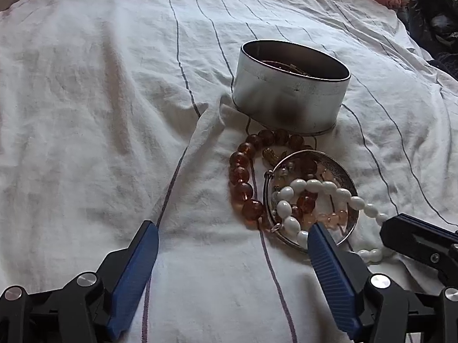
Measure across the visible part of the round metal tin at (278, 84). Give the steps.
True span ≈ 9.0 cm
Edge pixels: (235, 73), (342, 102)
Span in the image = √((342 - 235)² + (102 - 73)²) = 111 px
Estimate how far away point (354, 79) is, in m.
0.303
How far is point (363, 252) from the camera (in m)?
0.133
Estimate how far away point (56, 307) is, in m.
0.061
